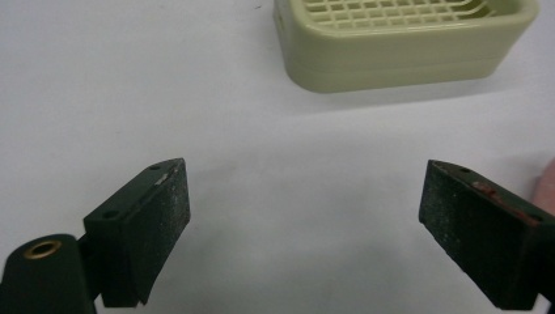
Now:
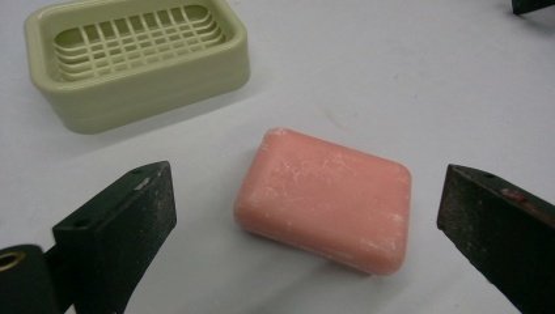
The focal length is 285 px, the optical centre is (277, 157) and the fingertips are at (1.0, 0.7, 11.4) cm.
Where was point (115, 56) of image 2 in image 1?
[355, 11]
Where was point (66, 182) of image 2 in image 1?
[295, 140]
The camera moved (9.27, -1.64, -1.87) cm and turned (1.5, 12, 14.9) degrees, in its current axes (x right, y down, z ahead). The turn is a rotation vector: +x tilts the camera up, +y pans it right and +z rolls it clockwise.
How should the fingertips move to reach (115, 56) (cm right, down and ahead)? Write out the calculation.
Match in image 1: (355, 11)
Lens distortion: small
Corrected for the turn = (355, 11) rotated by (-1.5, -12, -14.9) degrees = (256, 16)
Disparity in x = 256 - 115 = 141 px
Pixels from centre = 256 - 277 = -21 px
Depth = (focal length × move right - pixels from centre × move ahead) / disparity = (285 × 9.27 - (-21) × (-1.87)) / 141 = (2641.95 - 39.27) / 141 = 2602.68 / 141 = 18.5 cm
Right of the camera ≈ -10.7 cm
Down from the camera ≈ -6.6 cm
Offset = (right, down, depth) - fingertips = (-10.7, -6.6, 18.5) - (1.0, 0.7, 11.4) = (-11.7, -7.3, 7.1) cm
Between the fingers? no
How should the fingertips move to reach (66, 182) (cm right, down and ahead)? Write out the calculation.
Match in image 1: (295, 140)
Lens distortion: small
Corrected for the turn = (295, 140) rotated by (-1.5, -12, -14.9) degrees = (232, 151)
Disparity in x = 232 - 66 = 166 px
Pixels from centre = 232 - 277 = -45 px
Depth = (focal length × move right - pixels from centre × move ahead) / disparity = (285 × 9.27 - (-45) × (-1.87)) / 166 = (2641.95 - 84.15) / 166 = 2557.8 / 166 = 15.4 cm
Right of the camera ≈ -11.6 cm
Down from the camera ≈ 1.4 cm
Offset = (right, down, depth) - fingertips = (-11.6, 1.4, 15.4) - (1.0, 0.7, 11.4) = (-12.6, 0.7, 4.0) cm
Between the fingers? no
